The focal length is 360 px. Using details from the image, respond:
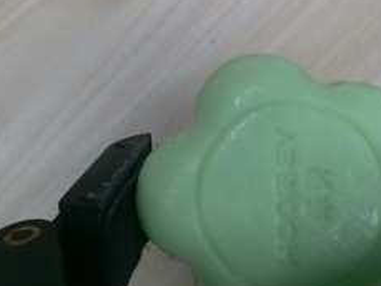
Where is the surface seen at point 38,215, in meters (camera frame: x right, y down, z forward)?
(-0.056, 0.027, 0.145)

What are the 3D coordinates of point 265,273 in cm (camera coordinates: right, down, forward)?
(1.5, 2.6, 7.1)

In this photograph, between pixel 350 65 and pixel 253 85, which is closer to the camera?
pixel 253 85

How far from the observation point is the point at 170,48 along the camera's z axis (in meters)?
0.143

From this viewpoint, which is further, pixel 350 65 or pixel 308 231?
pixel 350 65

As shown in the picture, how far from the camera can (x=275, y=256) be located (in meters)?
0.071

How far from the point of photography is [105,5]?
146mm

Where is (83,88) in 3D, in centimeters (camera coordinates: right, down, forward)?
(-4.0, -2.1, 14.6)

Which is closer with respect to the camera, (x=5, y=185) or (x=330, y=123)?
(x=330, y=123)

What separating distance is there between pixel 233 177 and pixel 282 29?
89mm

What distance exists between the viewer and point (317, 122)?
0.225 ft

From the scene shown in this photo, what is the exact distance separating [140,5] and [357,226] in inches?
4.59

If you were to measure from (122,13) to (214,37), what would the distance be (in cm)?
3.7

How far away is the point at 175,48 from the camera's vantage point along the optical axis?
142 millimetres

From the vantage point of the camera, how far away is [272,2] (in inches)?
5.49

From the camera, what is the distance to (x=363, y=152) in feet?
0.224

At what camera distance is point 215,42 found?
0.462ft

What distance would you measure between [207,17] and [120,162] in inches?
3.32

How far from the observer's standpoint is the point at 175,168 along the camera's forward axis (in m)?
0.073

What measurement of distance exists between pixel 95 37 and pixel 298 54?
0.080m
